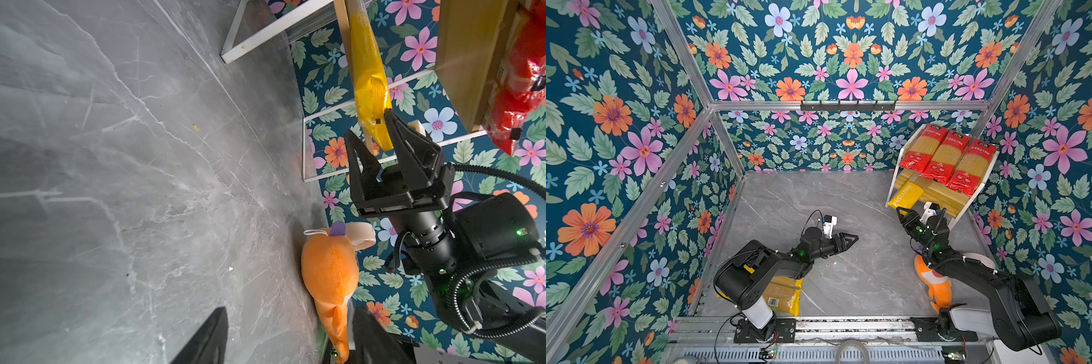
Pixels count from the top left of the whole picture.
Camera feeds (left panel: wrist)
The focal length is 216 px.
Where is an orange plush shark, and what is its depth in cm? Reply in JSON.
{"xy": [330, 267], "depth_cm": 32.8}
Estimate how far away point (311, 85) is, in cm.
68.5
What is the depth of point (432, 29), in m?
0.56
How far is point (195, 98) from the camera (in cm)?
22.6
